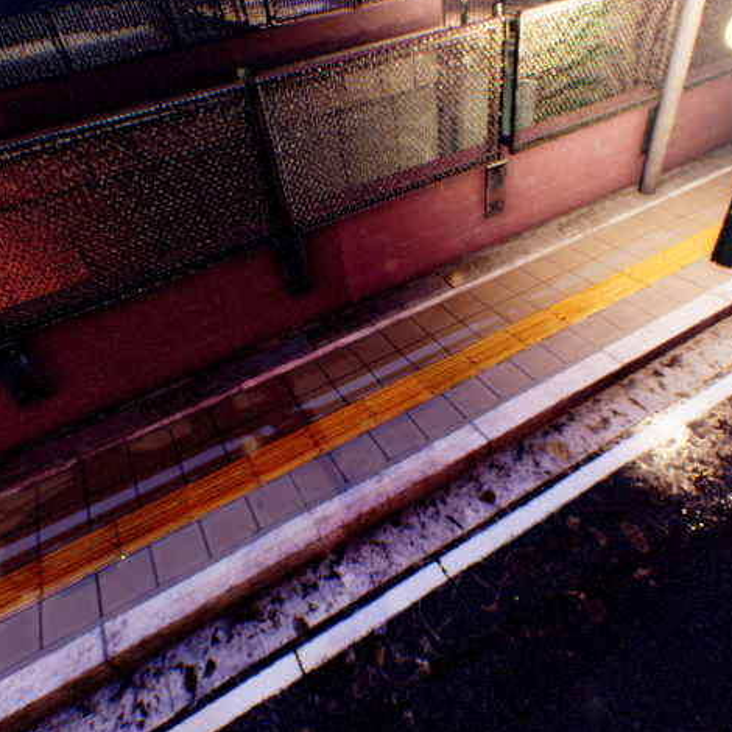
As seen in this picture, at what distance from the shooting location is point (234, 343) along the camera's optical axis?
15.3 feet

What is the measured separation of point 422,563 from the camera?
331cm

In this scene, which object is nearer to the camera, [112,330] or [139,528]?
[139,528]

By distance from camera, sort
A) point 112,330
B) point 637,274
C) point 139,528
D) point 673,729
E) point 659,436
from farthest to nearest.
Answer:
point 637,274 → point 112,330 → point 659,436 → point 139,528 → point 673,729

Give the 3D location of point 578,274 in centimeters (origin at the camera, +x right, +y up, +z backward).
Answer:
(218, 93, -506)

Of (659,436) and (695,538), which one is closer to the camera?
(695,538)

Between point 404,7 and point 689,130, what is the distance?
11064 millimetres

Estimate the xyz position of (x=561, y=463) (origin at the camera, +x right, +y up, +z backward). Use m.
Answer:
(1.45, -0.72, -3.71)

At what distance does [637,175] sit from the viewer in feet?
20.2

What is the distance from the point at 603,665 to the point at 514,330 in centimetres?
265

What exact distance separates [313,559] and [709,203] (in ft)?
19.4

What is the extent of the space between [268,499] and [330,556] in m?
0.59

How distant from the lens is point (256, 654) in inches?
119

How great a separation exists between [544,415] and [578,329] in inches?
41.3

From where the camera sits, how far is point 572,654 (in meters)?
2.82

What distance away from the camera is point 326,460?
12.3 feet

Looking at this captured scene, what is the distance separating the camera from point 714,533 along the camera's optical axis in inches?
126

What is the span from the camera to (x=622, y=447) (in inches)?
148

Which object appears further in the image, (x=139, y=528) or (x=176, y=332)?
(x=176, y=332)

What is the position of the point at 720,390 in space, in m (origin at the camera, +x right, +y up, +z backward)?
(2.87, -0.19, -4.02)

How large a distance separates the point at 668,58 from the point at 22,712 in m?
7.52

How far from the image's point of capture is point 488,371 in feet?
13.8

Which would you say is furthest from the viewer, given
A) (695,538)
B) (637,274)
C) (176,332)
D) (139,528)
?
(637,274)
